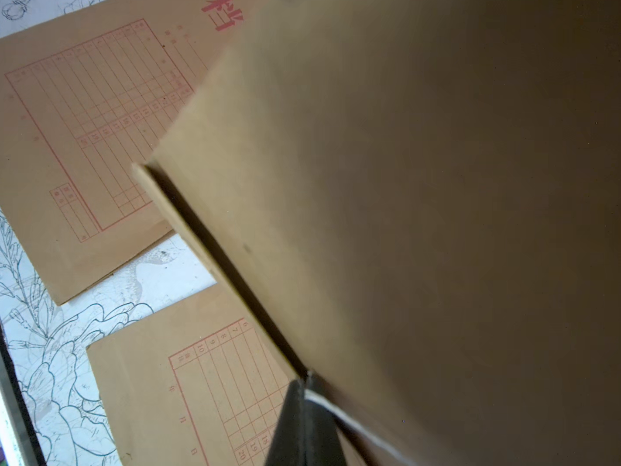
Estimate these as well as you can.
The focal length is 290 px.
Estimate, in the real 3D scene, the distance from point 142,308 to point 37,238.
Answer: They're about 9.9 centimetres apart.
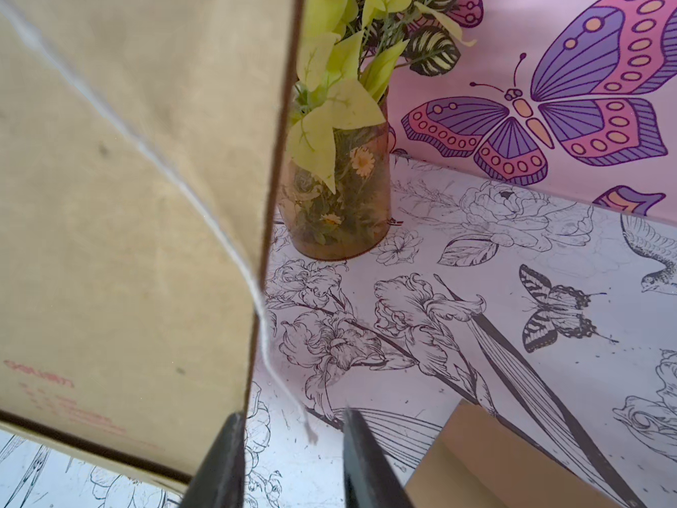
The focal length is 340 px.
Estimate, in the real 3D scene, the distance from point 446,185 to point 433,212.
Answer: They're about 5.8 centimetres apart.
